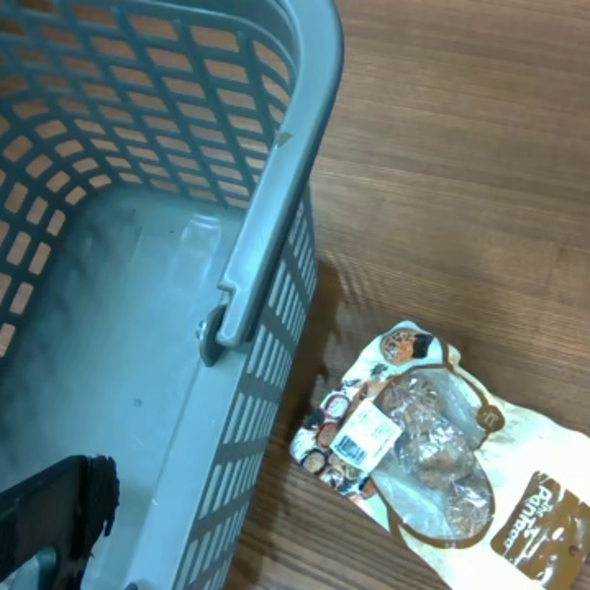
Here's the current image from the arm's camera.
Rotate the picture 90 degrees clockwise: which edge, bottom or top, is the basket at <81, 136> now closer to?
top
If the photo were mistakenly rotated 180 degrees and then flipped top-to-bottom, which side of centre would the snack pouch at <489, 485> be on, right or left?
left
If a hand at the photo's centre retreats from the snack pouch, does it go right or left?
left
